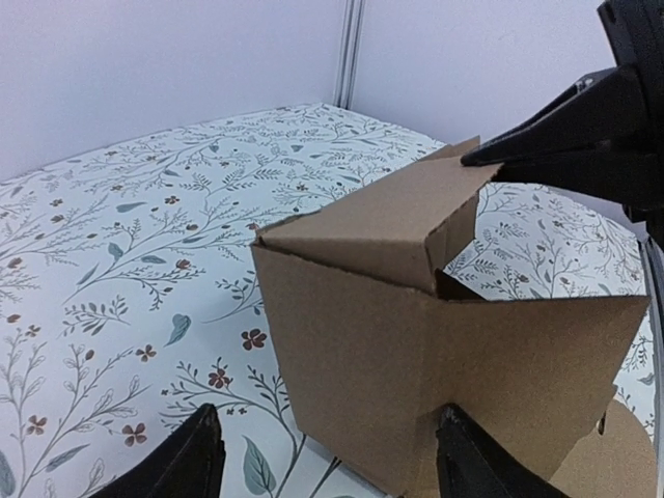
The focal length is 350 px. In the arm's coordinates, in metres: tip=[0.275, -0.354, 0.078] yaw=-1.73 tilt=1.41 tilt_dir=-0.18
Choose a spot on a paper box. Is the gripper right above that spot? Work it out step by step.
Paper box: pixel (381, 339)
Going straight down, the gripper lands at: (309, 495)
Offset right in the image ≈ 0.011 m
Offset up in the image ≈ 0.015 m
Image right, in the arm's axes = (cos(yaw), sin(yaw)) = (cos(-1.73), sin(-1.73)) = (-0.159, -0.987)
Image up, in the arm's axes = (-sin(yaw), cos(yaw)) = (0.987, -0.159)
Move = offset right × image right + offset up × image up = 0.011 × (-0.159, -0.987) + 0.015 × (0.987, -0.159) = (0.013, -0.013) m
Goal = tip + move = (0.275, -0.354) + (0.013, -0.013) = (0.288, -0.367) m
Distance to move = √(0.013² + (-0.013)²) = 0.018 m
Lined up (within 0.02 m)? 0.018 < 0.02, so yes
